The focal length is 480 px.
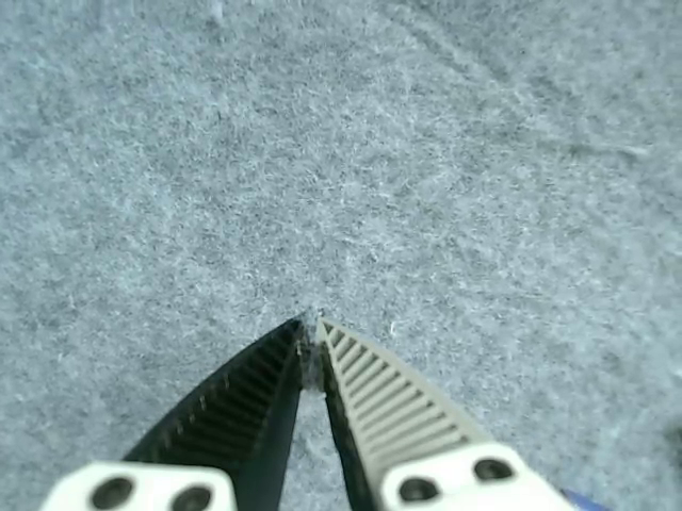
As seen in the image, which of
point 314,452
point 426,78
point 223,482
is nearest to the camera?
point 223,482

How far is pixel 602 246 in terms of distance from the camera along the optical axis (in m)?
0.148

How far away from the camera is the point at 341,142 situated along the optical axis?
143 millimetres

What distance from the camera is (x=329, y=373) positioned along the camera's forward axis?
0.378 feet

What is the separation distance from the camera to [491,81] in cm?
13.9

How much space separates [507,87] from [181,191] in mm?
101

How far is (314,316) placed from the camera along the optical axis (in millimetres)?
153

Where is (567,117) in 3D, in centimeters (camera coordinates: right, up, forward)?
(6.6, 4.0, 14.1)

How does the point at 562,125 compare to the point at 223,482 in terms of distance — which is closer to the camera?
the point at 223,482

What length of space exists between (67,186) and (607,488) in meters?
0.201

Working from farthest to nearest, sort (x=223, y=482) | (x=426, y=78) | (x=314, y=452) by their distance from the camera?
(x=314, y=452)
(x=426, y=78)
(x=223, y=482)

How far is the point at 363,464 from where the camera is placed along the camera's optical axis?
0.266ft

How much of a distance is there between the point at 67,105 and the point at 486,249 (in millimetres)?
132

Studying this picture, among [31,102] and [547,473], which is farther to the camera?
[547,473]

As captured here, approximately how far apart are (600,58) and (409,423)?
4.58 inches

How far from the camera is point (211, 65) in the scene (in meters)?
0.139

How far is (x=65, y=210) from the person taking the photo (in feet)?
0.485

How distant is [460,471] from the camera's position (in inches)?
2.88

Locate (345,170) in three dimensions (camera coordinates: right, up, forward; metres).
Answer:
(0.002, 0.026, 0.144)

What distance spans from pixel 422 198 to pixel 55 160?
0.363 ft

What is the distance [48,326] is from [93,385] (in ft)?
0.079

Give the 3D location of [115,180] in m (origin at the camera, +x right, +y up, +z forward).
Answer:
(-0.068, 0.023, 0.146)

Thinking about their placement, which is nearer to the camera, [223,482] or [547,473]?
[223,482]
